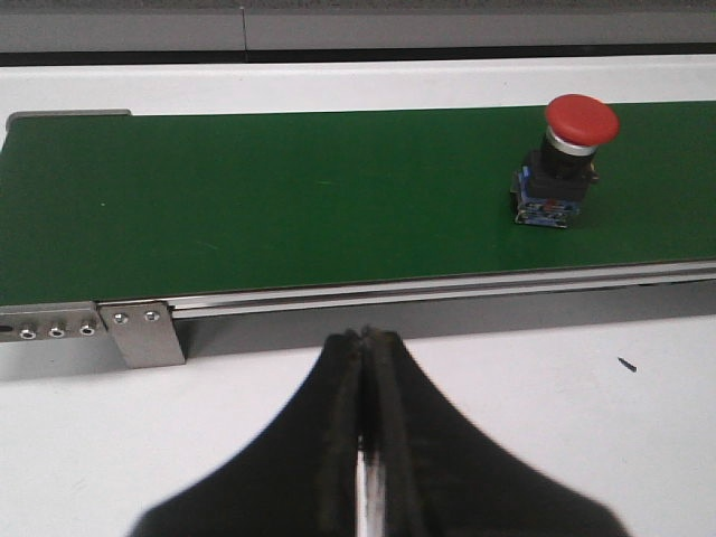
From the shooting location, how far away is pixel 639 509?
1.002 ft

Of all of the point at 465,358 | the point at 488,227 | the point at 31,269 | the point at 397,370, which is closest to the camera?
the point at 397,370

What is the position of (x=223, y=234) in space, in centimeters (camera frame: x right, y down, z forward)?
(-7.9, -0.5, 31.9)

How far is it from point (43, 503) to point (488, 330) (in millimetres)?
276

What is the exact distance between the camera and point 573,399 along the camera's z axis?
0.344m

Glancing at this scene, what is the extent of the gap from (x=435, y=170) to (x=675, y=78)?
0.370 metres

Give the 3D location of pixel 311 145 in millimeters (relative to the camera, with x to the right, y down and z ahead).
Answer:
(-32, -66, 372)

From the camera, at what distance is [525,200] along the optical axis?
1.055 feet

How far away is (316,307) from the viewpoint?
0.314 metres

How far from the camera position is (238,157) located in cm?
36.0

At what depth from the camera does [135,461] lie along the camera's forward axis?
30.2 centimetres

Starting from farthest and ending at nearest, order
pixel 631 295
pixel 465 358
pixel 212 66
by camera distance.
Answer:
1. pixel 212 66
2. pixel 631 295
3. pixel 465 358

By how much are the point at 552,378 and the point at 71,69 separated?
1.596ft

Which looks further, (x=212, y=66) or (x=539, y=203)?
(x=212, y=66)

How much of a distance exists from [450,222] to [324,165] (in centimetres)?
9.1

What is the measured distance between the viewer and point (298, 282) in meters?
0.301

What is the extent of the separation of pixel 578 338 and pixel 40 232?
0.340m

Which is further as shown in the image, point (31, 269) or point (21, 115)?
point (21, 115)

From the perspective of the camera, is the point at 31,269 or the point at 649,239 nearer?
the point at 31,269

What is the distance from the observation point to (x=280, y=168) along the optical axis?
356mm

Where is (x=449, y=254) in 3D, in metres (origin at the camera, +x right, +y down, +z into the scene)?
(0.053, 0.006, 0.320)

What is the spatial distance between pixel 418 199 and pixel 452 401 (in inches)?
4.98

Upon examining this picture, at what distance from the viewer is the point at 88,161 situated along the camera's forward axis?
1.138 feet
